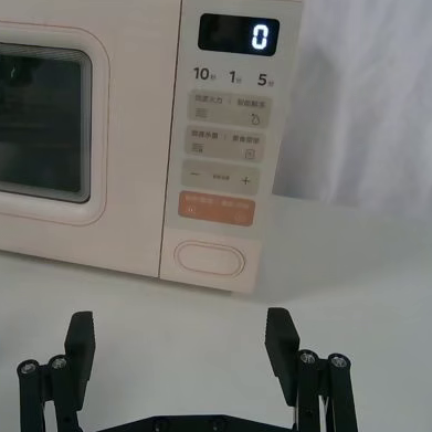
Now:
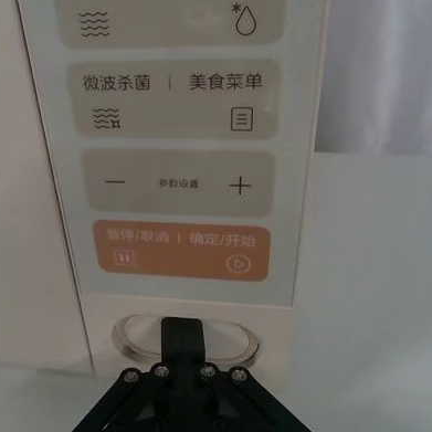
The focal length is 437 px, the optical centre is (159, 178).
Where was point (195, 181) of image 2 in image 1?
[227, 177]
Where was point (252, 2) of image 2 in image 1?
[258, 114]
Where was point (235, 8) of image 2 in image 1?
[252, 115]
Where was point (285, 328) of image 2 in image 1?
[257, 253]
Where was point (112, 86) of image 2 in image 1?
[202, 135]
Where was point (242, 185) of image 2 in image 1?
[246, 180]
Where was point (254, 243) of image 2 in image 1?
[248, 207]
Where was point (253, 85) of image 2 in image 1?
[255, 142]
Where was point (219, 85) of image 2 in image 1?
[243, 140]
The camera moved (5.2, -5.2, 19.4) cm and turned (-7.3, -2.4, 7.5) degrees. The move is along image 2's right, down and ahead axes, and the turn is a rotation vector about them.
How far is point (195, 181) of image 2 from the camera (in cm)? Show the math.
In image 1: (227, 177)
Lens distortion: small
Corrected for the turn = (227, 177) rotated by (7.3, 2.4, -7.5) degrees = (242, 111)
Disparity in y = 111 − 181 = -70 px
Pixels from centre = 111 − 178 = -67 px
Depth = (focal length × move down − pixels from centre × move ahead) / disparity = (437 × (-5.2) − (-67) × 19.4) / (-70) = (-2272.4 − (-1299.8)) / (-70) = -972.6 / (-70) = 13.9 cm
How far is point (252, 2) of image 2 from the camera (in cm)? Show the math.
In image 1: (258, 114)
Lens distortion: small
Corrected for the turn = (258, 114) rotated by (7.3, 2.4, -7.5) degrees = (267, 41)
Disparity in y = 41 − 2 = 39 px
Pixels from centre = 41 − 178 = -137 px
Depth = (focal length × move down − pixels from centre × move ahead) / disparity = (437 × (-5.2) − (-137) × 19.4) / 39 = (-2272.4 − (-2657.8)) / 39 = 385.4 / 39 = 9.9 cm
